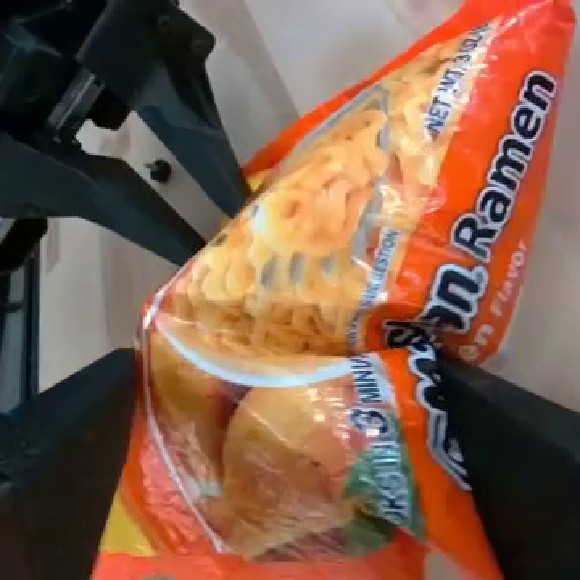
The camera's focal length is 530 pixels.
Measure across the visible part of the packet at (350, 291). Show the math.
Real span ≈ 6.6 cm
Opposite edges: (183, 269), (510, 312)
Span in pixels = √((510 - 183)² + (312 - 269)²) = 330 px
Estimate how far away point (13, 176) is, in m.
0.17
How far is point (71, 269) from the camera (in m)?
0.27
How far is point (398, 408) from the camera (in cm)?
8.9
